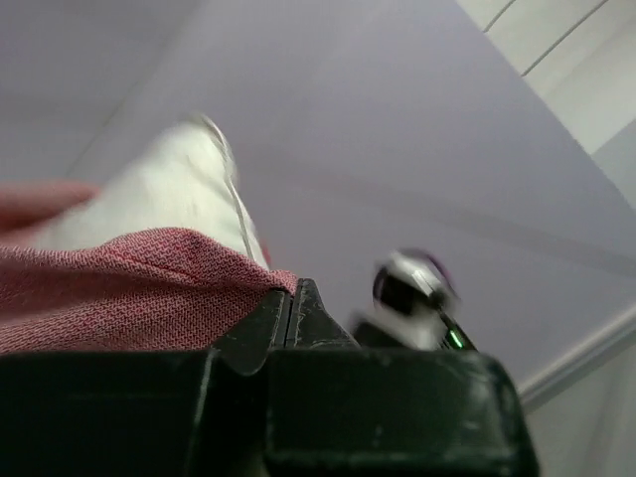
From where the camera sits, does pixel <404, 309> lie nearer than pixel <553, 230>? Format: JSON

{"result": true}

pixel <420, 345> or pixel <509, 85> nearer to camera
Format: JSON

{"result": "pixel <420, 345>"}

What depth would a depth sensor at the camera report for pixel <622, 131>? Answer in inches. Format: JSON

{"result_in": 30.5}

